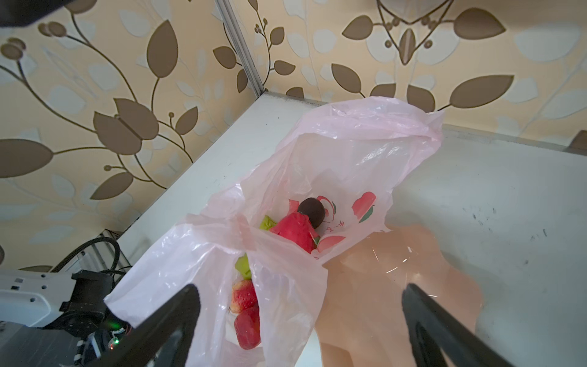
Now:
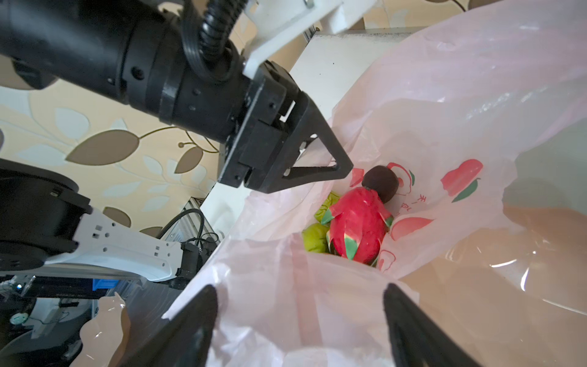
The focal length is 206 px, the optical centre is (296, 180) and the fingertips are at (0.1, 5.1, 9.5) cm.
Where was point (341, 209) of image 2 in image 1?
[279, 229]
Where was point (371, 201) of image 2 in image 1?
[304, 223]
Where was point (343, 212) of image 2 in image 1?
[281, 231]
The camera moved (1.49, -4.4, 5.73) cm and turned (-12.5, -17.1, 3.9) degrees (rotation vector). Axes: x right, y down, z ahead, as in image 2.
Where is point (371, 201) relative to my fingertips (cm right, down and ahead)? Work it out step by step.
In image 1: (304, 223)
Lens distortion: small, but non-square pixels can throw off triangulation
Depth by eye ≈ 30.8 cm
Right of the camera ≈ 11.3 cm
Down from the camera ≈ 2.9 cm
From the fingertips = (right, down, depth) − fingertips = (11.3, 2.9, 30.8) − (0.1, 5.1, 9.5) = (11.2, -2.2, 21.3) cm
Between the fingers? no
